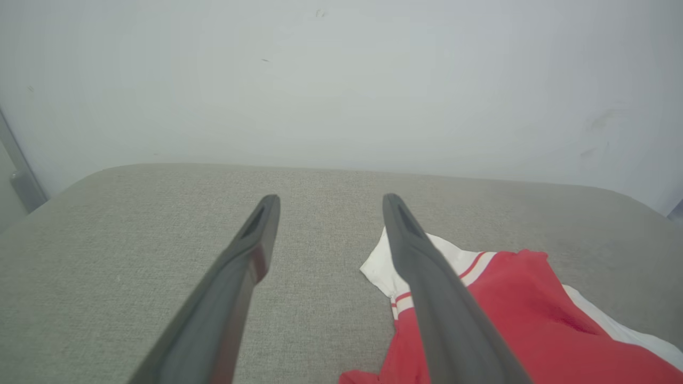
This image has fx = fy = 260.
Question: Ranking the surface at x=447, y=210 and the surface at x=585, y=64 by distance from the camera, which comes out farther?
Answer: The surface at x=585, y=64

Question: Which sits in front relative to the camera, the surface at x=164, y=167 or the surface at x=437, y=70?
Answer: The surface at x=164, y=167

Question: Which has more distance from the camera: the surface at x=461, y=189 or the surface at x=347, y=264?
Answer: The surface at x=461, y=189

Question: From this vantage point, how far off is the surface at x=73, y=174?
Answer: 629 mm

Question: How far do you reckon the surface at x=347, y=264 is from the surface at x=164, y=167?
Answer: 379 mm

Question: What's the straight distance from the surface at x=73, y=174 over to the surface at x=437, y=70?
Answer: 909 mm

